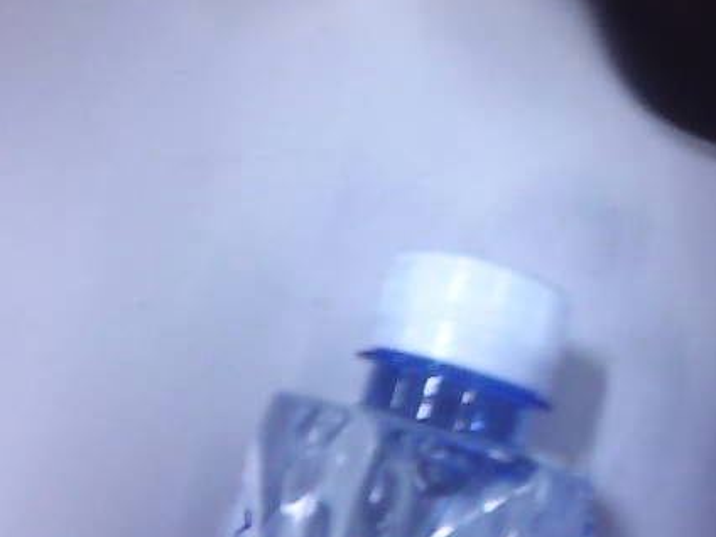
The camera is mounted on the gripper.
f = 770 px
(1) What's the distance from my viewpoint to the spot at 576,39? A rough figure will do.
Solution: About 16 centimetres
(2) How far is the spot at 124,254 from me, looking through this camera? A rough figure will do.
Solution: About 19 centimetres
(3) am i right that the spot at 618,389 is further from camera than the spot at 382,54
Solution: Nope
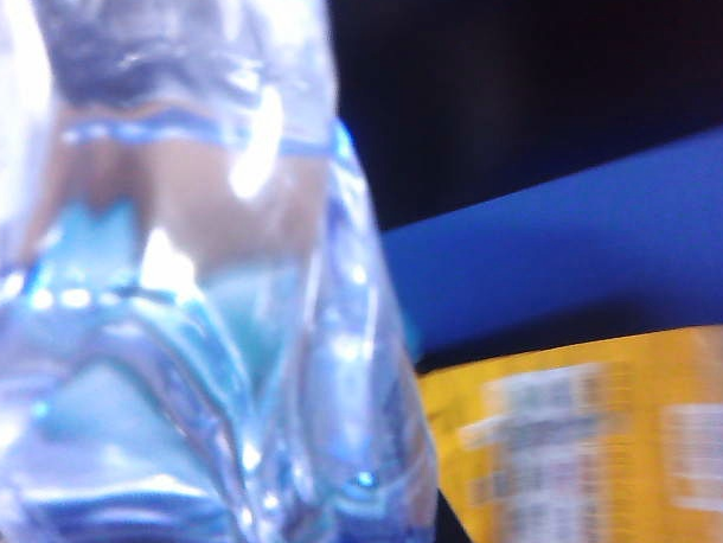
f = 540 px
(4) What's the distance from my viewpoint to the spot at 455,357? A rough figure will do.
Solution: About 49 centimetres
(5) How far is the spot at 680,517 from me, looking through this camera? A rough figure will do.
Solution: About 28 centimetres
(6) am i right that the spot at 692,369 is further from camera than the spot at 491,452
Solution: Nope
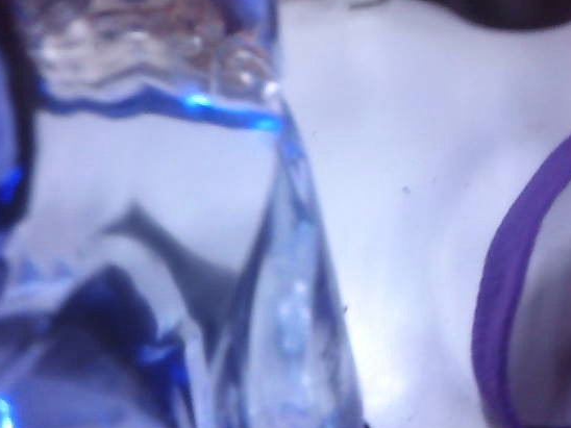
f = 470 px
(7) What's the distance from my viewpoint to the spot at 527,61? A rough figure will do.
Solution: About 22 centimetres
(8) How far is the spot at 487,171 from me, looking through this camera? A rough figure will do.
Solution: About 17 centimetres
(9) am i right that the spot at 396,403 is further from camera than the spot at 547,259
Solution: Nope
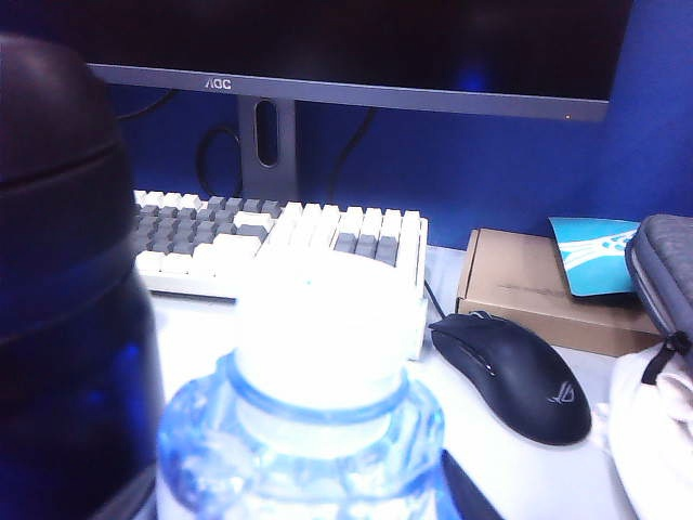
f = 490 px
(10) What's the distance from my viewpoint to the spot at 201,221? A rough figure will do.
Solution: About 48 centimetres
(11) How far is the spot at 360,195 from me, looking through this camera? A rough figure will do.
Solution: About 57 centimetres
